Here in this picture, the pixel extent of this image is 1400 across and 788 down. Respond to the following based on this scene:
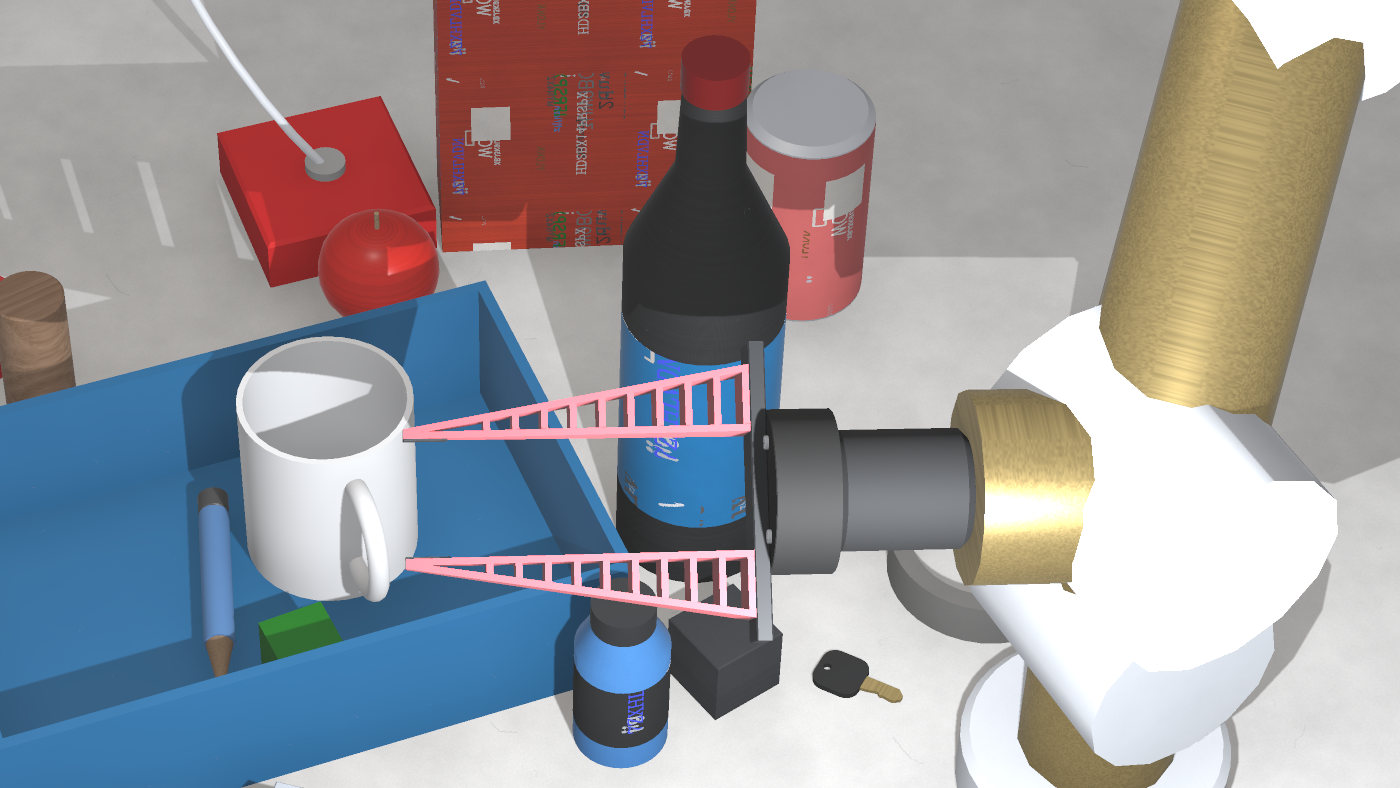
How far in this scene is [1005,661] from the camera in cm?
171.6

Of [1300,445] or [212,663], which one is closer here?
[212,663]

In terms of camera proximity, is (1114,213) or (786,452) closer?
(786,452)

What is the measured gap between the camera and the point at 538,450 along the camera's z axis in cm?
178.5

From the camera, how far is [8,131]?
1.994 m

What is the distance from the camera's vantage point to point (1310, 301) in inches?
76.27

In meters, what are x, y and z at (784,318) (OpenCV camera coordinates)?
(0.039, -0.035, 1.699)

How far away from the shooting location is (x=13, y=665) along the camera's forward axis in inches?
68.29

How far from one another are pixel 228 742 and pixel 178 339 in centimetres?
29.4

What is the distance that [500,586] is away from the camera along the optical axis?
5.835 ft

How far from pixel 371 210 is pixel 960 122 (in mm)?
344

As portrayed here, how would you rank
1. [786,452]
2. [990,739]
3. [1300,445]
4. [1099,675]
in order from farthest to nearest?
[1300,445]
[990,739]
[1099,675]
[786,452]

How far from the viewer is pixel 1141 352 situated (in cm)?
133.6

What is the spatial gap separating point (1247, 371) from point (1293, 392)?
0.567m

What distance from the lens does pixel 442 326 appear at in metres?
1.823

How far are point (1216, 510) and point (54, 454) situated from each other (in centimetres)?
68.6

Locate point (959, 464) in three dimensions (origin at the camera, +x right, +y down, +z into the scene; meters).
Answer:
(0.093, 0.025, 1.336)
